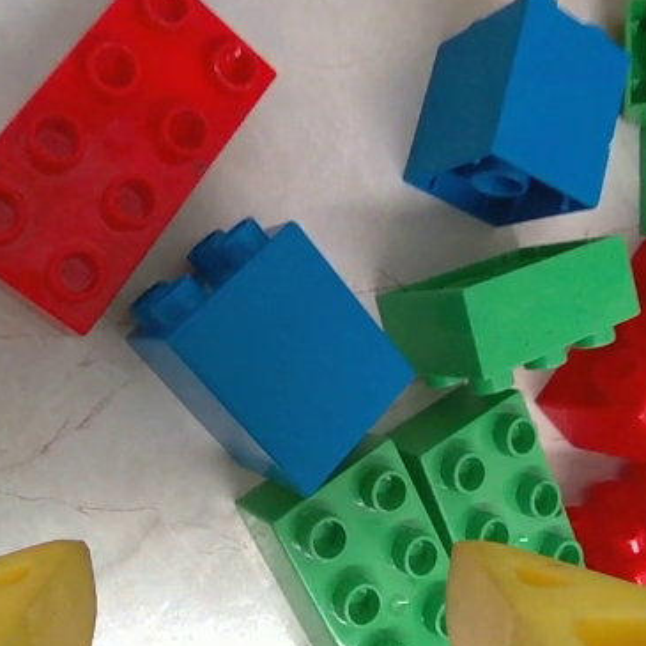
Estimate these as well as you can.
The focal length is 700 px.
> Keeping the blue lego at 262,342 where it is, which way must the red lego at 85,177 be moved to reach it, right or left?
right
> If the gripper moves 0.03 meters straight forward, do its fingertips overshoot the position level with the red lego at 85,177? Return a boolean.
false
